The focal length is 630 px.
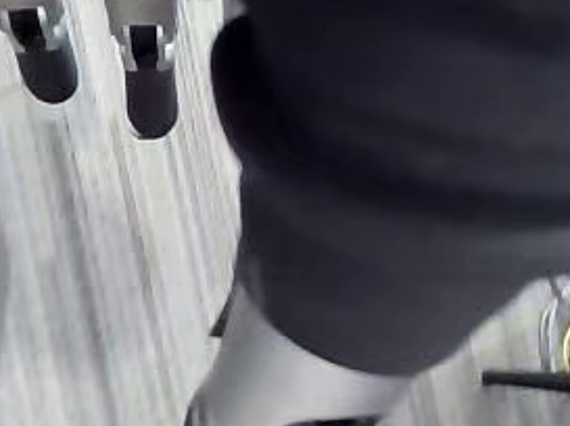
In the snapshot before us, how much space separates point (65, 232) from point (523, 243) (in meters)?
0.652

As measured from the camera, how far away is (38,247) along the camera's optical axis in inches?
25.34

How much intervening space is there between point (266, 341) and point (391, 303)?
2.1cm

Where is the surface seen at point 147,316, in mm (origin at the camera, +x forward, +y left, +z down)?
(718, 161, 120)

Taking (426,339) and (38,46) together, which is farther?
(38,46)

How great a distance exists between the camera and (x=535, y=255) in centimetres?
7.0

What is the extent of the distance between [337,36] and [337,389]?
0.053m

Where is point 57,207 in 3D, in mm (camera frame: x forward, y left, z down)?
(661, 248, -5)

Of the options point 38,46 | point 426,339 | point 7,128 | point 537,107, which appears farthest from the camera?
point 7,128

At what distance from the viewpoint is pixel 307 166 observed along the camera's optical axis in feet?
0.221

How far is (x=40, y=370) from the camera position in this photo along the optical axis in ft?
2.086

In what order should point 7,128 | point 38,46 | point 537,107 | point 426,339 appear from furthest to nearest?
point 7,128
point 38,46
point 426,339
point 537,107

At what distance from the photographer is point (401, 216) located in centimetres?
6.9

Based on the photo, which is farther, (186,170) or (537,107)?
(186,170)

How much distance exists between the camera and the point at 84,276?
67.5 centimetres

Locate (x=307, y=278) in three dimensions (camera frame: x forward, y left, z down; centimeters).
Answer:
(7.8, -0.3, 0.8)

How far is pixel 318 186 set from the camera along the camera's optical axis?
68mm

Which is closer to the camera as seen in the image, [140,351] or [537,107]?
[537,107]

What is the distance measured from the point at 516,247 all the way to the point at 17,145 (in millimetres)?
652

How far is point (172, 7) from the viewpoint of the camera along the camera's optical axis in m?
0.151

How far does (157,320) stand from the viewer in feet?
2.387
